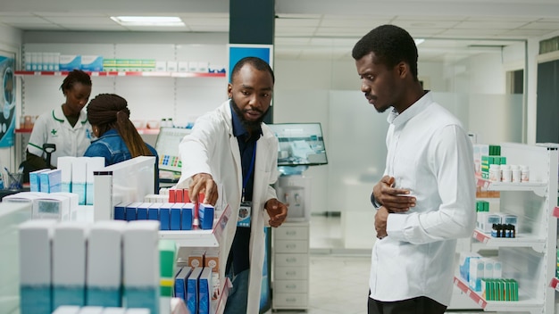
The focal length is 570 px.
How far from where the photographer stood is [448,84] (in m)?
7.39

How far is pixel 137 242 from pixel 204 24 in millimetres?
6080

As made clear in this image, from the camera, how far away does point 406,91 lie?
196 centimetres

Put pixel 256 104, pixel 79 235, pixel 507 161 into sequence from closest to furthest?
pixel 79 235 → pixel 256 104 → pixel 507 161

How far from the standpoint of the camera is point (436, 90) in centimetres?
739

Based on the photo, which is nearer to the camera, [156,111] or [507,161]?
[507,161]

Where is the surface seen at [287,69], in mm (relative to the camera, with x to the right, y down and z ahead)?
(113, -1167, 7594)

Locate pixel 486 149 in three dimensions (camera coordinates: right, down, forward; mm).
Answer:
(1594, -59, 4414)

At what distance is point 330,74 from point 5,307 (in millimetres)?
6400

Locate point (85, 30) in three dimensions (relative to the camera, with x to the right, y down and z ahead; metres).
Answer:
(-2.54, -1.65, 7.49)

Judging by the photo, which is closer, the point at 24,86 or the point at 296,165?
the point at 296,165

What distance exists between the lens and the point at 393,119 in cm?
205

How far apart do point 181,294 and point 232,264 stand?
2.53ft

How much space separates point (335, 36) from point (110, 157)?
493 cm

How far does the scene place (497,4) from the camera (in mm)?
5758

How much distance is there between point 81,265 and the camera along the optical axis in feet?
3.60

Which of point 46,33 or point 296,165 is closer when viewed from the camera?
point 296,165

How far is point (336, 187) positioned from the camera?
23.5 ft

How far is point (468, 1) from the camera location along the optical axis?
571 centimetres

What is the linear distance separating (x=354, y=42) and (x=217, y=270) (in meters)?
5.72

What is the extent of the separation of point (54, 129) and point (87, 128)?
282 mm

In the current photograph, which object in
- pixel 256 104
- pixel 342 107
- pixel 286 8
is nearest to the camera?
pixel 256 104

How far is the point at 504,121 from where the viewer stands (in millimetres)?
7336
